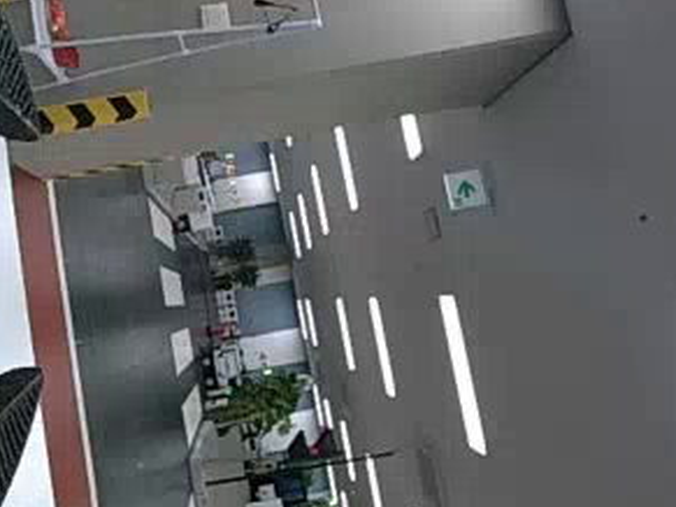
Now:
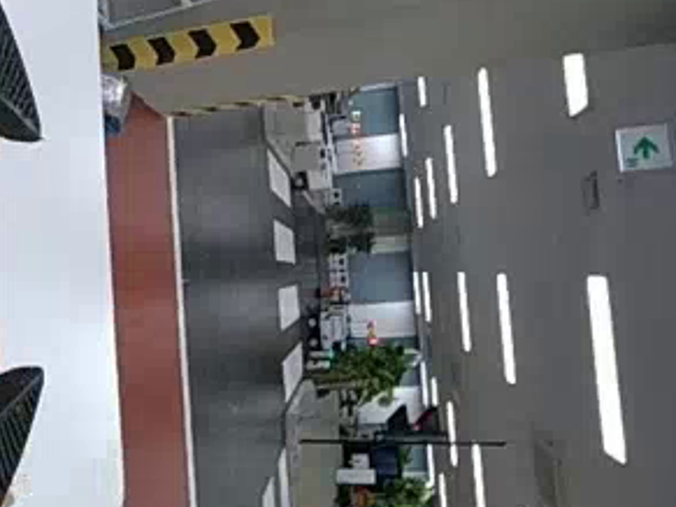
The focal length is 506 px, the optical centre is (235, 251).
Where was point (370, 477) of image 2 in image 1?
out of view
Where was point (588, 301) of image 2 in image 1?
[442, 317]
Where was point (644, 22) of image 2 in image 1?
[451, 92]
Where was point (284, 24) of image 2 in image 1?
[158, 98]
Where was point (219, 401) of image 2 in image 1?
[122, 459]
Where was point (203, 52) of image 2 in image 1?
[82, 123]
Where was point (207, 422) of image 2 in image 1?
[112, 483]
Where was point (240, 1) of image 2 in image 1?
[116, 77]
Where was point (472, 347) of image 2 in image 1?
[356, 367]
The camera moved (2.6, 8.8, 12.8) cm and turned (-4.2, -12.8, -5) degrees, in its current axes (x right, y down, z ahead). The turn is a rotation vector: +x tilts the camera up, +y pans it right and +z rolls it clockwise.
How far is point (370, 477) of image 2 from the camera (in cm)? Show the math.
Same point in image 1: out of view, so can't triangulate
Depth by eye ≈ 1197.6 cm
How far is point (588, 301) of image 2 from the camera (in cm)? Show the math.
Same point in image 1: (442, 317)
Lens distortion: small
Corrected for the turn = (442, 317) rotated by (4.2, 12.8, 5) degrees = (581, 311)
Parallax in y = 311 − 301 = 10 px
Pixels from centre = 311 − 251 = 60 px
Depth = (focal length × move down − pixels from centre × move ahead) ÷ parallax = (506 × 8.8 − 60 × 12.8) ÷ 10 = (4452.8 − 768) ÷ 10 = 3684.8 ÷ 10 = 368.5 cm
